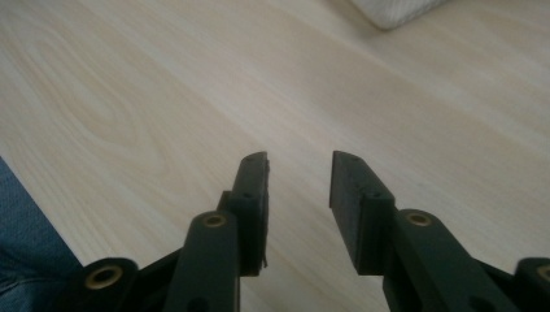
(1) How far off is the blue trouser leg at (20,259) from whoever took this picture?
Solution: Roughly 22.4 cm.
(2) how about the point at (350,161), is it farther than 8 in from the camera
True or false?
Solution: false
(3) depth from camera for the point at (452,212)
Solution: Roughly 13.4 cm from the viewpoint.
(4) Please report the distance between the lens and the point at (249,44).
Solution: Estimated at 17.5 cm.
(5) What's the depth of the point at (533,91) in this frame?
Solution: The camera is 14.8 cm from the point at (533,91).
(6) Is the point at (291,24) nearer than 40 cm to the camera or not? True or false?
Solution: true
